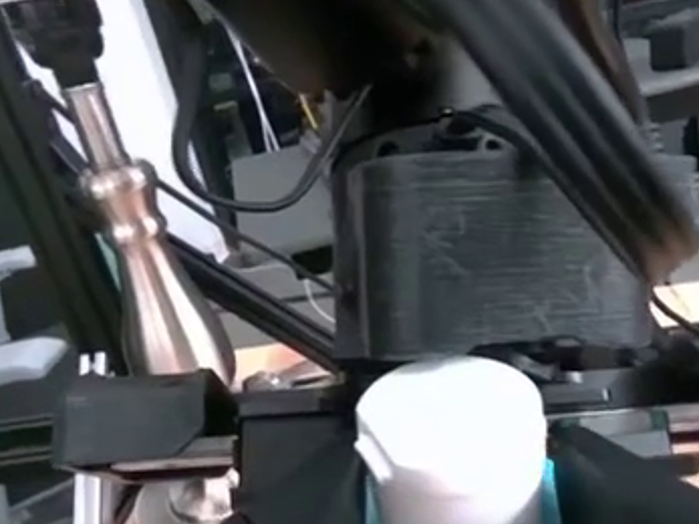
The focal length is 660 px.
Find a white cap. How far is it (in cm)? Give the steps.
Pixel: (452, 430)
Edges: (367, 466), (542, 466)
Apparent span = 542 - 367 = 175 px
Physical span: about 2.5 cm
Distance = focal length * physical span / apparent span = 660 * 2.5 / 175 = 9.4 cm
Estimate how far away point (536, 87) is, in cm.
8.3
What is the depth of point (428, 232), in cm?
10.8
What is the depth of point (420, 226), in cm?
10.8
